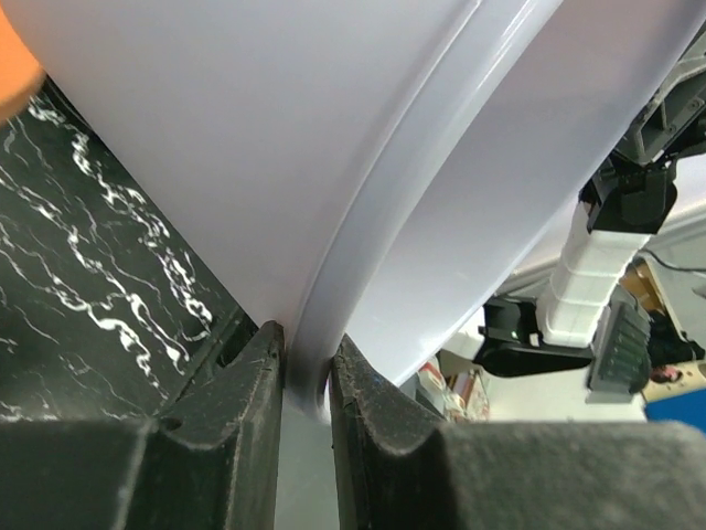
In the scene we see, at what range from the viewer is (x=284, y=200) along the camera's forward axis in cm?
12.0

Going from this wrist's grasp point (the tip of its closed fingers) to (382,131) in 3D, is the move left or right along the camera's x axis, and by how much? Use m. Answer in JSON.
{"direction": "right", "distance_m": 0.021}

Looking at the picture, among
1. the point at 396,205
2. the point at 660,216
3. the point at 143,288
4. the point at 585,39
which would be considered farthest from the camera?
the point at 143,288

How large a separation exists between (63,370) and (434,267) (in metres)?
0.391

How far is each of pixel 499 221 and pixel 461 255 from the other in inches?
1.15

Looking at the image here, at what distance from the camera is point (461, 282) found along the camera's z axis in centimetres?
27.0

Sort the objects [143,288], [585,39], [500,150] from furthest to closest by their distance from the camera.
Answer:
[143,288]
[500,150]
[585,39]

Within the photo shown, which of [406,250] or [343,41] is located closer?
[343,41]

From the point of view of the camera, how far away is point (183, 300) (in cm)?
60.4

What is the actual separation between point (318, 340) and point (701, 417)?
9.099 feet

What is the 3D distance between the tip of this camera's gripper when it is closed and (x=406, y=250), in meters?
0.135

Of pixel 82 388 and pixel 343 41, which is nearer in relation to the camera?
pixel 343 41

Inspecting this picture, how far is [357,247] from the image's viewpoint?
0.103 meters

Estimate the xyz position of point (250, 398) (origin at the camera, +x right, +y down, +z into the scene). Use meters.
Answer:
(-0.018, 0.024, 0.083)

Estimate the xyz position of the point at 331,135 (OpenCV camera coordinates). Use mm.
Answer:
(-5, -29, 106)

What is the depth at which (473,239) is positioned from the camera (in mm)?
277

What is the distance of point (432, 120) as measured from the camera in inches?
3.53

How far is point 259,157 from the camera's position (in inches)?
4.76

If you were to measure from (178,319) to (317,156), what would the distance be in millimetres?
529

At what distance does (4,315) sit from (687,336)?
3131 millimetres

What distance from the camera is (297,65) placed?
0.357 feet

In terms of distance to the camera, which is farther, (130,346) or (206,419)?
(130,346)

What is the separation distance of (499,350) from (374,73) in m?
0.561

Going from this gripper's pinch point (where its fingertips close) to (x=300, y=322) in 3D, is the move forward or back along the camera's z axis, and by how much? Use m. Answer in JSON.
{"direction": "back", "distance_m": 0.028}

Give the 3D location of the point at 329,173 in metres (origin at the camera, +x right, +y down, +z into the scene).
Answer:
(-0.006, -0.021, 0.109)

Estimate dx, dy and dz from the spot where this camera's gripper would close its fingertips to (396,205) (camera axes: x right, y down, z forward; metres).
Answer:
(0.024, -0.031, -0.052)

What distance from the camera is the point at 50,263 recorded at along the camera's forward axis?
476 millimetres
